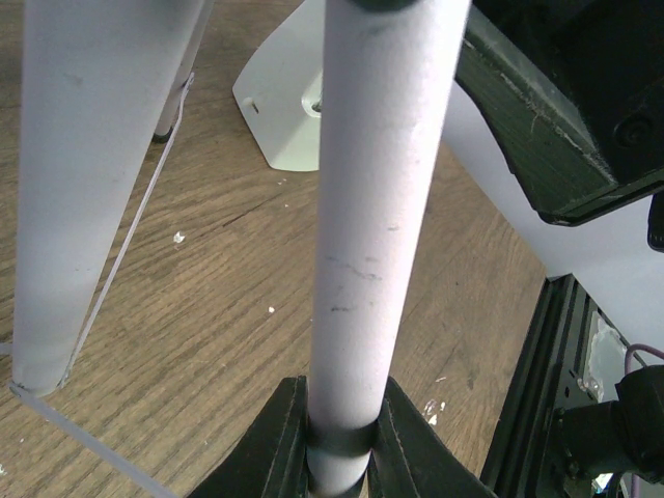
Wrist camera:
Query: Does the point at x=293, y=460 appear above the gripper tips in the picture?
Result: No
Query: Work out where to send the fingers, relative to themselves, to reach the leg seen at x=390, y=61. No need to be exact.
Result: Right: 4 mm, up: 72 mm, back: 31 mm
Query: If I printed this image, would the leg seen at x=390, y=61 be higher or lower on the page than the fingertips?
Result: Higher
